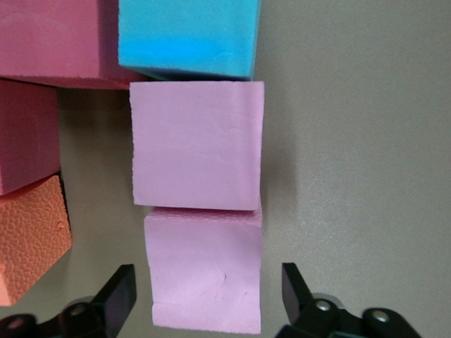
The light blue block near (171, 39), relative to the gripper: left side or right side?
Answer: left
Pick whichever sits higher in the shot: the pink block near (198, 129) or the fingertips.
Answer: the pink block near (198, 129)
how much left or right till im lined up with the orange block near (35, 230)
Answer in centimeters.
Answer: left: 11.1cm
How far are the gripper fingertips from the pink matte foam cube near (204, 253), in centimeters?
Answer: roughly 3.1cm
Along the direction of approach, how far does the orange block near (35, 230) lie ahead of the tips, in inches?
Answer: roughly 0.5in
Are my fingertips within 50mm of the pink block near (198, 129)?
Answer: no
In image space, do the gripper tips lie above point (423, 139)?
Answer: no
